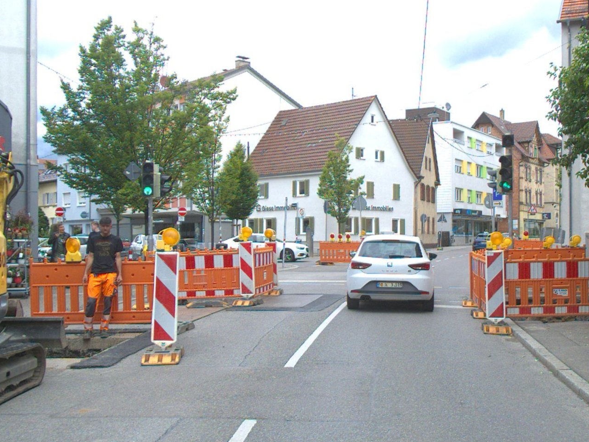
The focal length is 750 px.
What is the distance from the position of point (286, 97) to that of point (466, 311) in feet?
161

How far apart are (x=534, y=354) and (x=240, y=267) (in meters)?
7.45

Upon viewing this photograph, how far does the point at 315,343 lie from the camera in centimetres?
1031

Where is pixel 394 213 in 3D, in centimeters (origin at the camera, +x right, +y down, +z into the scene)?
(756, -58, 5574)

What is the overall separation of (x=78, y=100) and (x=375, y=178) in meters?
32.0

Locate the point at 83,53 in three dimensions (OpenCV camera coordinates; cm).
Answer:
(-702, -534, 2560)

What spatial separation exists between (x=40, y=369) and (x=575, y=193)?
3232 cm

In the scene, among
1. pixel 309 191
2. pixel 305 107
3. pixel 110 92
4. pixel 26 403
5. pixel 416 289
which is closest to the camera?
pixel 26 403

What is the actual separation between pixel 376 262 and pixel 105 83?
14.1 m

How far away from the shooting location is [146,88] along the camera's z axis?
947 inches

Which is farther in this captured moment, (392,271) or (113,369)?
(392,271)

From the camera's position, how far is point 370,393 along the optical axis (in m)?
7.16

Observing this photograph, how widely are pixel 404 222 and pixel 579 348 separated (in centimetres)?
4707

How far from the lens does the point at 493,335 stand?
37.0ft

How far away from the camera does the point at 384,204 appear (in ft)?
180

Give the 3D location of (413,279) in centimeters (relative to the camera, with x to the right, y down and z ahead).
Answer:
(221, 103, 1368)

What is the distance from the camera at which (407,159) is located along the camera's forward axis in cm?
6403

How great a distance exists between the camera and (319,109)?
191 ft

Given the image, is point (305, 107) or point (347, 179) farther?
point (305, 107)

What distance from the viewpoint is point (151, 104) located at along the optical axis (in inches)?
942

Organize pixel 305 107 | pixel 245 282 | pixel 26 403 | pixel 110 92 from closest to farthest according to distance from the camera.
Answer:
pixel 26 403 → pixel 245 282 → pixel 110 92 → pixel 305 107

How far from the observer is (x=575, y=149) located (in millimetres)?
12351

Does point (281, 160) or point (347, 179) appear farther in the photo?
point (281, 160)
